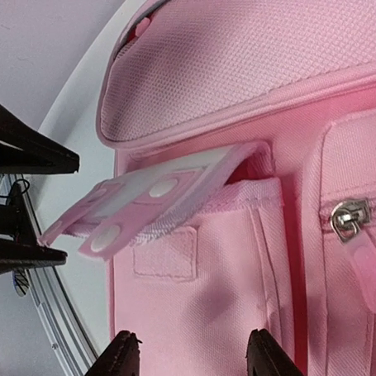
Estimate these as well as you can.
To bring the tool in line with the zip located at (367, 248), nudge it right.
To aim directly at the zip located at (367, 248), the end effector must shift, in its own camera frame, up.
